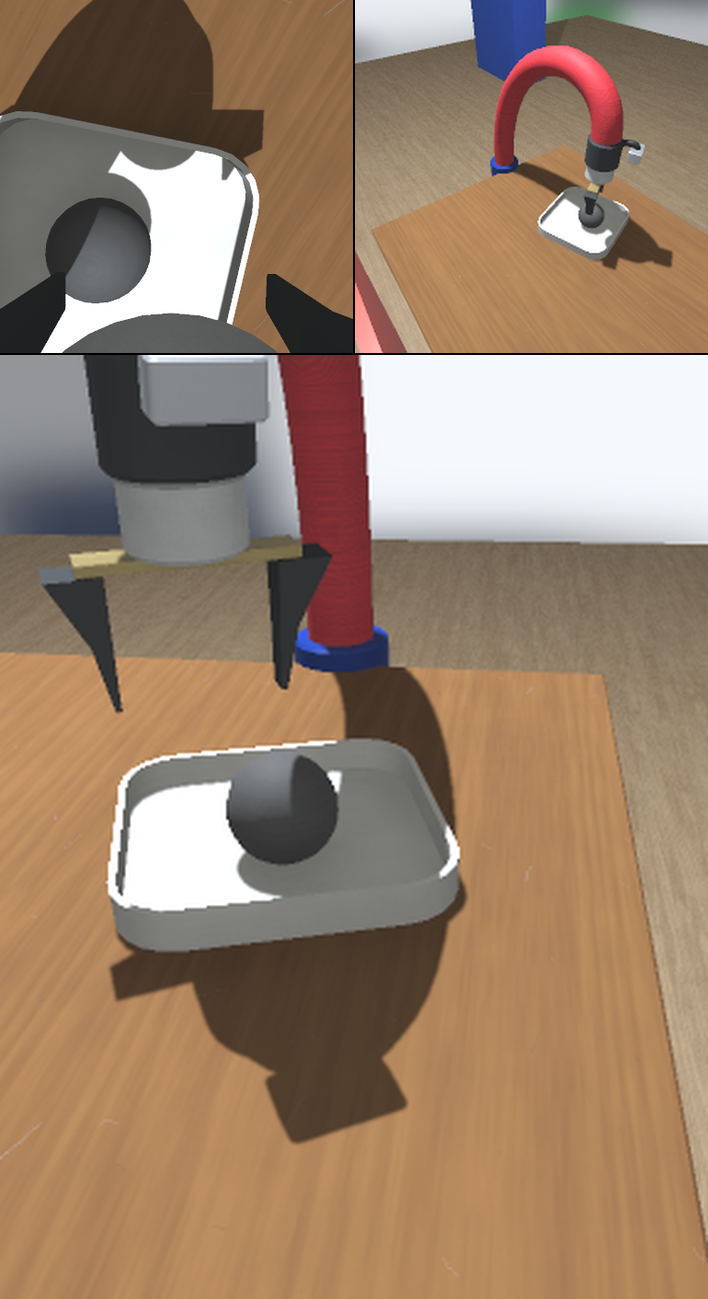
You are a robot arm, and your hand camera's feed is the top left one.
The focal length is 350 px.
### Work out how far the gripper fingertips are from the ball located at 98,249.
The ball located at 98,249 is 6.3 cm away.

